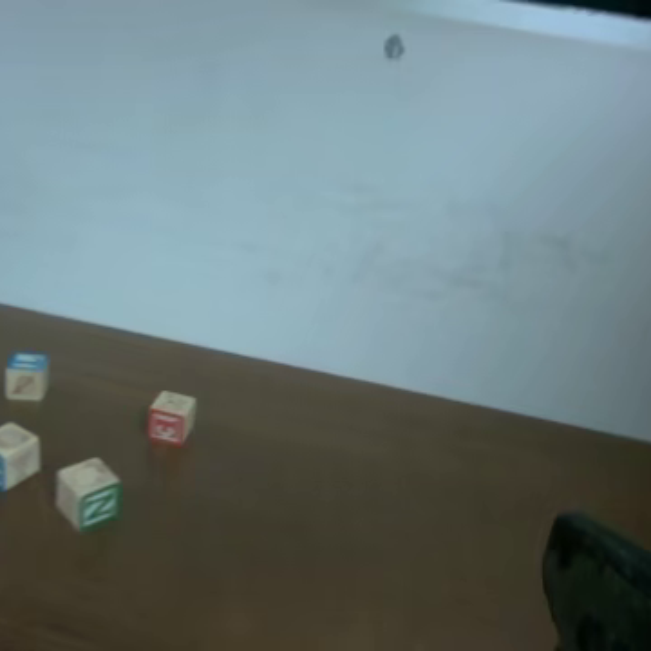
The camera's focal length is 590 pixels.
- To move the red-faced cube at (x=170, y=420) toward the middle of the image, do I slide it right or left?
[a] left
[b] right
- [b] right
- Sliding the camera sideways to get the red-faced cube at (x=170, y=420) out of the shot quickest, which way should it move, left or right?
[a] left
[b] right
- [b] right
